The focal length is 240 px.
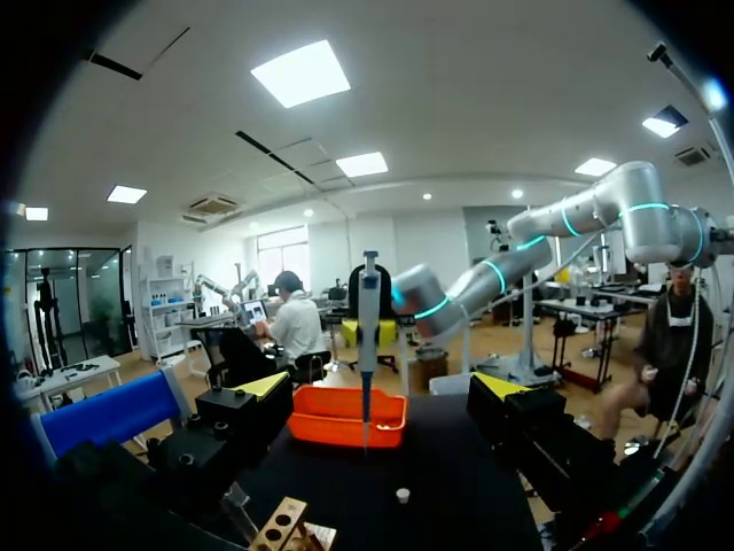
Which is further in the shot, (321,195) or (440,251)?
(440,251)

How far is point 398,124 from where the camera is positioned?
2059mm

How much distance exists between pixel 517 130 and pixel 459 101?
89.6cm

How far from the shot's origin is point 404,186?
3679mm

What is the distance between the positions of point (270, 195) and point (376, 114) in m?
2.441

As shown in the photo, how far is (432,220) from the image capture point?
5.113 m

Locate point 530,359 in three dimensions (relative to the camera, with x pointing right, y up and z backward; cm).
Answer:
(151.8, -72.8, -202.1)

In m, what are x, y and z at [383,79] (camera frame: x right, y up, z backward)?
(0.038, 1.602, -1.376)

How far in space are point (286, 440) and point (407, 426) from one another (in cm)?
30.7

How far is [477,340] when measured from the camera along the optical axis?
11.749ft

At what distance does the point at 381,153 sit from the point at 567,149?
2.520 metres

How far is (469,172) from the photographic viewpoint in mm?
3362

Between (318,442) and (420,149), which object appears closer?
(318,442)

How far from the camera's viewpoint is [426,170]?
3321 mm

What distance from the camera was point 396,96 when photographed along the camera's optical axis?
5.282 ft

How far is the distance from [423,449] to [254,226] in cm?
554.0

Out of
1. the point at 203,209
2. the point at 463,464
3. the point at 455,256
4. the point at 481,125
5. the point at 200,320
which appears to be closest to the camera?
the point at 463,464

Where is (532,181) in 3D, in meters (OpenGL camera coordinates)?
(2.620, 1.789, -3.260)

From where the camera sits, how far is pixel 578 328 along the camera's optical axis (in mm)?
2988

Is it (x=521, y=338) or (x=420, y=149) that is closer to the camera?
(x=420, y=149)

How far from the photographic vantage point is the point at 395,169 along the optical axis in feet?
10.599

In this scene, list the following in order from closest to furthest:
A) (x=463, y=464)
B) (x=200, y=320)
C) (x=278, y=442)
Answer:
(x=463, y=464), (x=278, y=442), (x=200, y=320)

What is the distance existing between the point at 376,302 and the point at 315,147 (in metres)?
2.706
